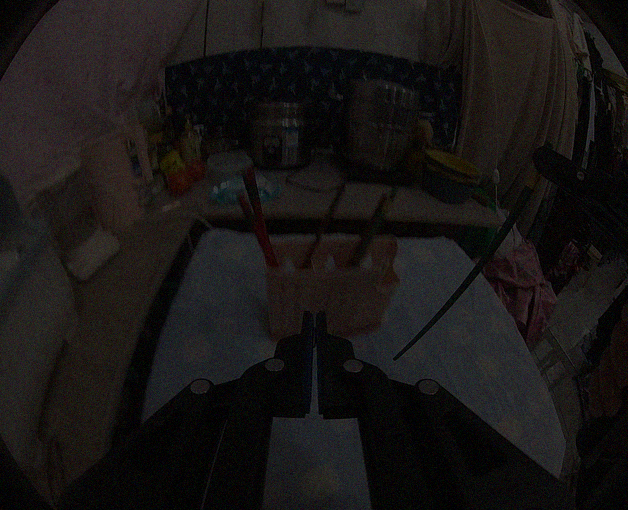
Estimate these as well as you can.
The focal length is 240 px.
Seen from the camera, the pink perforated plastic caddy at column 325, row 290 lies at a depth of twenty-nine centimetres.
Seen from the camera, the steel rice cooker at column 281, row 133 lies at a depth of seventy-seven centimetres.
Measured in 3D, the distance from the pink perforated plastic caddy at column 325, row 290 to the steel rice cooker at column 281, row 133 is sixty-eight centimetres.
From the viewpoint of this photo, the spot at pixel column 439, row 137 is ninety-six centimetres away.
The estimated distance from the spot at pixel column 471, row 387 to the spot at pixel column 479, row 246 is eighty centimetres.
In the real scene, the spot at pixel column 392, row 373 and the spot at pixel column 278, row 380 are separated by thirty-one centimetres, point to point.
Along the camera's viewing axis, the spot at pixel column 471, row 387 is twenty-nine centimetres out.
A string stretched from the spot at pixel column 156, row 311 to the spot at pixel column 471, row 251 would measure one hundred fifteen centimetres.
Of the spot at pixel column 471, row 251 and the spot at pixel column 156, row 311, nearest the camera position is the spot at pixel column 156, row 311.
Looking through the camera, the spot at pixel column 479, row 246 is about eighty-nine centimetres away.
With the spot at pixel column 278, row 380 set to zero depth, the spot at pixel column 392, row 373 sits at twenty-five centimetres.
